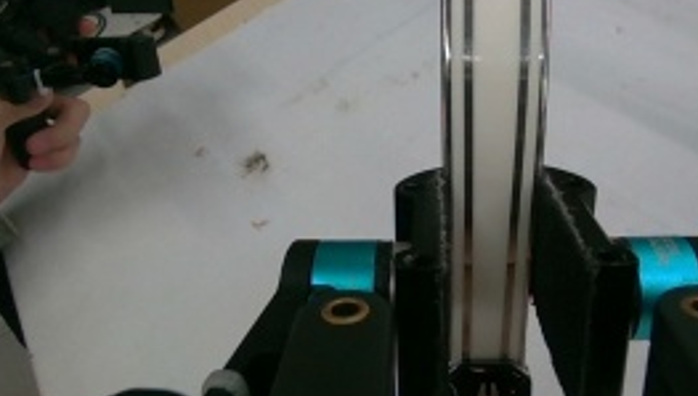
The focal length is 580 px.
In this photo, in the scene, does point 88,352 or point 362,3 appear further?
point 362,3

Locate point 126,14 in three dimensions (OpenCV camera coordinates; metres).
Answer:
(-0.154, -0.129, 0.428)

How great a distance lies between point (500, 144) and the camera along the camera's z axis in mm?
80

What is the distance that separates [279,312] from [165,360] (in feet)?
0.897

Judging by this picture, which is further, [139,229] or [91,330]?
[139,229]

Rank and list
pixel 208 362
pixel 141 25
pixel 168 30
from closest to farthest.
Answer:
1. pixel 208 362
2. pixel 141 25
3. pixel 168 30

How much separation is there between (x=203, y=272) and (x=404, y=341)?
297 mm

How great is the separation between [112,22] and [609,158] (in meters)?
0.340

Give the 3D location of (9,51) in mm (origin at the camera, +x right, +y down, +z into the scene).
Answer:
(-178, -77, 330)

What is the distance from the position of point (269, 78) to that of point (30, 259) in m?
0.209

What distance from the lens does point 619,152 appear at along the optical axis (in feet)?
1.004

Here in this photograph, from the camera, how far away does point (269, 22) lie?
524 mm

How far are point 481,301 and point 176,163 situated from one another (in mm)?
378

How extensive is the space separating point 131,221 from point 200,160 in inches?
2.42

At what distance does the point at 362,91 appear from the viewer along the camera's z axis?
418mm

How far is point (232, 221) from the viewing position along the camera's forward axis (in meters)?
0.376

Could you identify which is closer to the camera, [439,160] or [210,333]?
[210,333]

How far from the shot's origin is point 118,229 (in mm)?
410

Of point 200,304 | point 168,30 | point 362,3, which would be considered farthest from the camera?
point 168,30

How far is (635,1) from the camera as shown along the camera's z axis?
0.383 m

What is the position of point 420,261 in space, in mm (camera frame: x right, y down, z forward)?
(9, 8, 73)

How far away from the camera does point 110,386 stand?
326mm

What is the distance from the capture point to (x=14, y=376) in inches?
52.97
